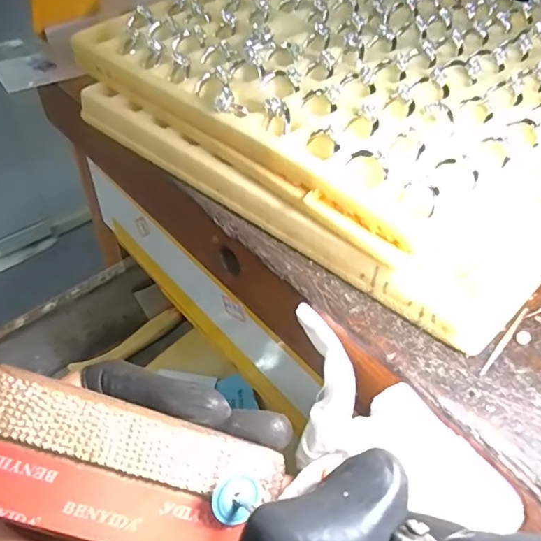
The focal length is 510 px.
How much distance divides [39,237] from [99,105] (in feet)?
4.55

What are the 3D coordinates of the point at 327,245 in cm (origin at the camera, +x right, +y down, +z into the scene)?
(2.4, -1.0, 21.6)

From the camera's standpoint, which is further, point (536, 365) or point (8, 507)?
point (536, 365)

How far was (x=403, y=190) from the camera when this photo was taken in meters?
0.20

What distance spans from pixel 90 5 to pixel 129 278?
0.21 metres

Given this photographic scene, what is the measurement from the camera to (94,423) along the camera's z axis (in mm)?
168

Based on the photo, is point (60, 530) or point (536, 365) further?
point (536, 365)

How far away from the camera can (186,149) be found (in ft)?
0.86

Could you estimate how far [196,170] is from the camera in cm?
25.7

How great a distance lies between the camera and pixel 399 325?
0.20 meters

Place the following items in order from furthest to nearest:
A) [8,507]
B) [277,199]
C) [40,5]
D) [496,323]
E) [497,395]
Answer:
[40,5] → [277,199] → [496,323] → [497,395] → [8,507]

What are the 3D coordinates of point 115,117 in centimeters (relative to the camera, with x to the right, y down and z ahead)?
(-8.6, -8.5, 29.6)

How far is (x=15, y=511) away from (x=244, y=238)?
140 millimetres

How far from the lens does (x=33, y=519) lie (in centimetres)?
15.3

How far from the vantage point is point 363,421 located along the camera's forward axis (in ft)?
0.61

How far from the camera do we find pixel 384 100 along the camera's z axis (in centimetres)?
25.5

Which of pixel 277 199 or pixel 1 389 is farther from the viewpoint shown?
pixel 277 199

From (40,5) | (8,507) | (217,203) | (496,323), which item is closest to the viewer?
(8,507)

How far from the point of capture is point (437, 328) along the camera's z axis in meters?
0.19

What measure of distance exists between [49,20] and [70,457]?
33.1cm

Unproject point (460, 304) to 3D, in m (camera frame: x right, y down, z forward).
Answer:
(0.072, 0.013, 0.194)

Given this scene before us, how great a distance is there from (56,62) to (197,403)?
0.967 feet

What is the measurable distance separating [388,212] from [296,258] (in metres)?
0.05
